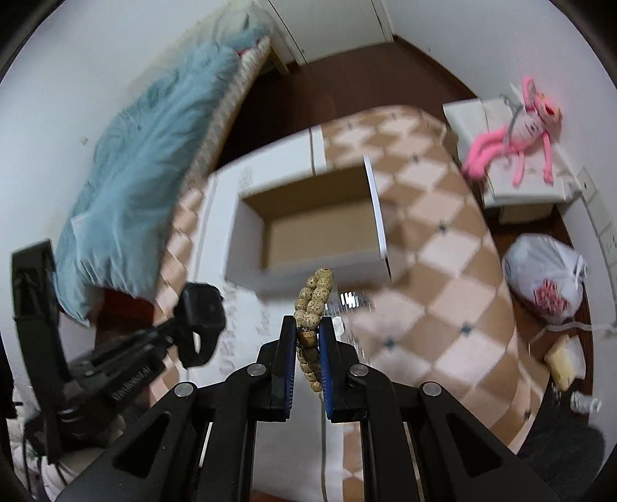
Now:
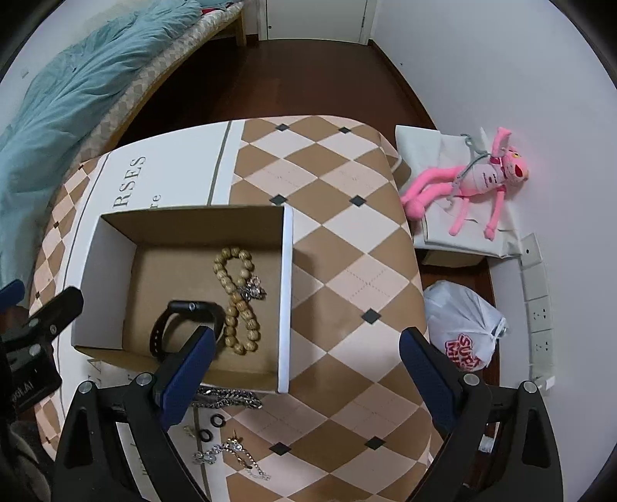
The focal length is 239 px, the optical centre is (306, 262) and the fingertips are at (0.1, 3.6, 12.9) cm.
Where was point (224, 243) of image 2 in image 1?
[328, 202]
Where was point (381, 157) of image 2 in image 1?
[424, 126]
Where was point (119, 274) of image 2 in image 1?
[256, 240]
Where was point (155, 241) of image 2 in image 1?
[277, 213]
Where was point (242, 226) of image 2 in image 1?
[339, 185]
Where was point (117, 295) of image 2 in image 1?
[254, 252]
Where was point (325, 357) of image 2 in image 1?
[416, 265]
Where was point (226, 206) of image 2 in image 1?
[326, 172]
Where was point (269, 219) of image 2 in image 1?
[356, 173]
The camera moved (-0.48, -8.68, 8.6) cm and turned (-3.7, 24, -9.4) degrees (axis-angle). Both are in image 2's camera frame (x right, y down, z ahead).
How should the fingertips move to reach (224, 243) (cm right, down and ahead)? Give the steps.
Same point in image 1: (328, 202)
Lens distortion: small
Without the rotation = (328, 202) rotated by (3.7, -24, 9.4) degrees = (237, 178)
Parallax in y = 178 − 243 = -65 px
Pixels from centre = 178 − 262 = -84 px
Depth = (focal length × move down − pixels from centre × move ahead) / parallax = (239 × (-8.68) − (-84) × 8.6) / (-65) = (-2074.52 − (-722.4)) / (-65) = -1352.12 / (-65) = 20.8 cm
Right of the camera ≈ -7.5 cm
Down from the camera ≈ -1.8 cm
From the fingertips = (right, down, depth) − fingertips = (-7.5, -1.8, 20.8) − (0.1, 3.6, 12.9) = (-7.6, -5.4, 7.9) cm
Between the fingers? no
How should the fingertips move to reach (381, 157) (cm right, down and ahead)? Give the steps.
Same point in image 1: (424, 126)
Lens distortion: too large to triangulate
Depth by eye ≈ 27.1 cm
Right of the camera ≈ 9.6 cm
Down from the camera ≈ -13.3 cm
From the fingertips = (right, down, depth) − fingertips = (9.6, -13.3, 27.1) − (0.1, 3.6, 12.9) = (9.5, -16.9, 14.2) cm
Between the fingers? no
